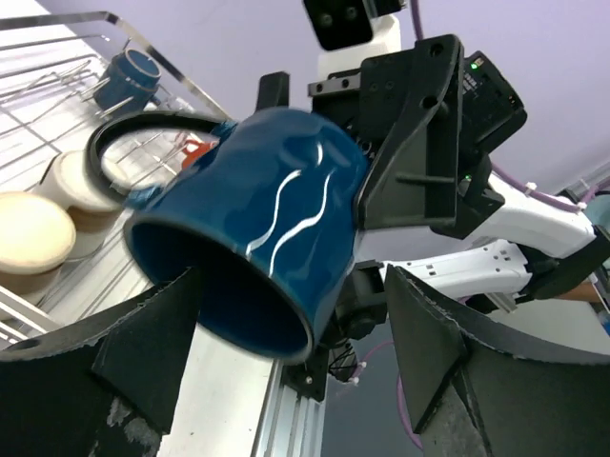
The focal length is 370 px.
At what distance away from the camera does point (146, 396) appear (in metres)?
0.107

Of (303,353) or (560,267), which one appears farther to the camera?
(560,267)

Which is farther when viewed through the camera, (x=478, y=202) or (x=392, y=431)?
(x=392, y=431)

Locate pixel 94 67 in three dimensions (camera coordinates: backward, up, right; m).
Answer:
(-0.577, 0.258, -0.339)

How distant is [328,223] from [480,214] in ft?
0.825

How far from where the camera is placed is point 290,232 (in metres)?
0.124

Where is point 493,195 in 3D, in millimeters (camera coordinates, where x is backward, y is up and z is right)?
(-344, 33, 170)

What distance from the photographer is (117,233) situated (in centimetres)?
43.8

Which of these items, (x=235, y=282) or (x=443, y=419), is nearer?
(x=443, y=419)

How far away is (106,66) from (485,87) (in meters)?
0.590

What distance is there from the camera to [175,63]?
651 millimetres

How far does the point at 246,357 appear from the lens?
472 millimetres

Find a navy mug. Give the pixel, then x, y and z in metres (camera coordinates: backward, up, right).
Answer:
(276,219), at (-0.124, 0.004, -0.011)

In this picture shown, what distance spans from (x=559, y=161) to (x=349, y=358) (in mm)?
528

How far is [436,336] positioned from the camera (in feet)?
0.306

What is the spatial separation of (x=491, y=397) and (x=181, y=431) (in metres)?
0.372

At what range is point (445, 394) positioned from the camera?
91 millimetres

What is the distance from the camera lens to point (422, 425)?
4.19 inches
